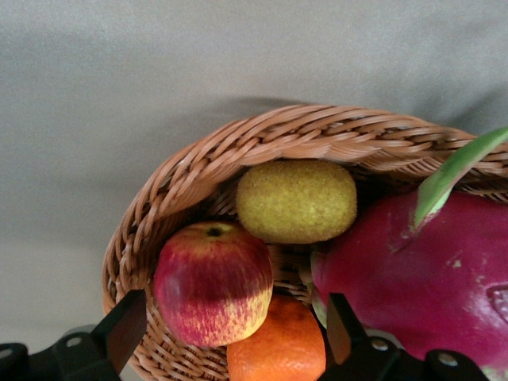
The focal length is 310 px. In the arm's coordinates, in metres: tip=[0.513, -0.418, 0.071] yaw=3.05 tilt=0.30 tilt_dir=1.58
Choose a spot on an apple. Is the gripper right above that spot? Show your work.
Apple: pixel (214, 274)
Where the gripper would land: (237, 310)
Gap right in the picture ≈ -0.010 m
Gap up in the picture ≈ 0.021 m
Picture right, in the arm's axes = (cos(yaw), sin(yaw)) = (cos(3.05), sin(3.05)) = (-0.996, 0.091)
Picture up, in the arm's axes = (-sin(yaw), cos(yaw)) = (-0.091, -0.996)
Move = gap right × picture right + gap up × picture up = -0.010 × (-0.996, 0.091) + 0.021 × (-0.091, -0.996) = (0.008, -0.022) m
Goal = tip + move = (0.513, -0.418) + (0.008, -0.022) = (0.521, -0.440) m
Distance to move = √(0.008² + (-0.022)²) = 0.023 m
Lined up (within 0.02 m)? 0.023 ≥ 0.02, so no
